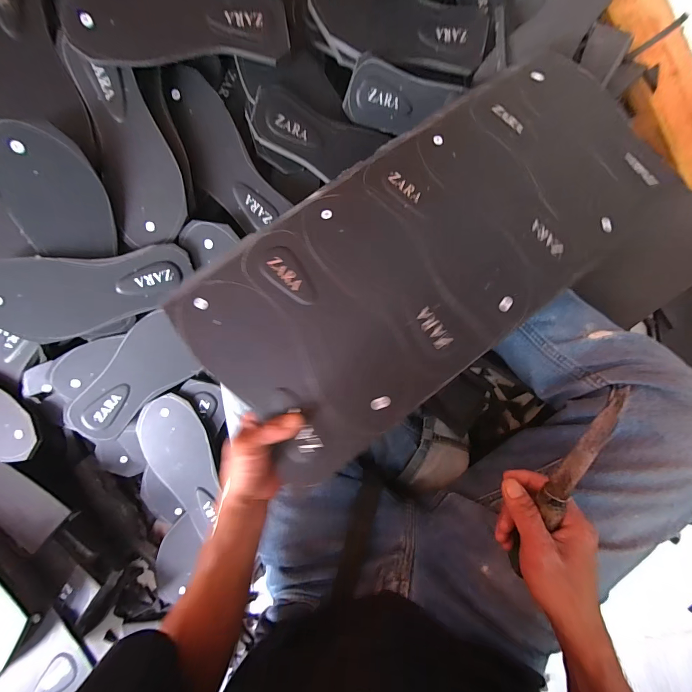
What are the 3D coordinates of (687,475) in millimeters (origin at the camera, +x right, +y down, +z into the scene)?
(297, 113, 281)

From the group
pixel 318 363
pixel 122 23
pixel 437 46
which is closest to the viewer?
pixel 318 363

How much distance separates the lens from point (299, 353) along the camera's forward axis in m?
0.341

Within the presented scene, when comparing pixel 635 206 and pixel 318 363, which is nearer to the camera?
pixel 318 363

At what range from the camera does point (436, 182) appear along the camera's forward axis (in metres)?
0.381

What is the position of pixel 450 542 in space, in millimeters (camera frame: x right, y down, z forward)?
(121, 228, 374)

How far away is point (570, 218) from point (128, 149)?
0.552 metres

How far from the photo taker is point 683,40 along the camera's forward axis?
45.8cm

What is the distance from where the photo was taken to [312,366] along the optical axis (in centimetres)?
33.6

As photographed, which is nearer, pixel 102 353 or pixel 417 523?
pixel 417 523

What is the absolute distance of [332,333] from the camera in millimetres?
342

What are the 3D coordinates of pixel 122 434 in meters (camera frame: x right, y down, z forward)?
(-0.329, 0.131, 0.476)

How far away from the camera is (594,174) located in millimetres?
391

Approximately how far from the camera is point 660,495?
0.946ft

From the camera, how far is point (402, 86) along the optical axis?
0.450 m

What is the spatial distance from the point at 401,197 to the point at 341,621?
1.587 feet

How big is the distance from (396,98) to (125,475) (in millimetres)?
709

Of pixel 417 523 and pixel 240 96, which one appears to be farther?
pixel 240 96

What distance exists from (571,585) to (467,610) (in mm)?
144

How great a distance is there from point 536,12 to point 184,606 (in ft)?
2.833

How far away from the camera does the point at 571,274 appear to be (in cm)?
36.2

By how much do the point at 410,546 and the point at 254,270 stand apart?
1.177 ft

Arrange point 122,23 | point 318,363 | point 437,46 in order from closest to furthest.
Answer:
1. point 318,363
2. point 122,23
3. point 437,46
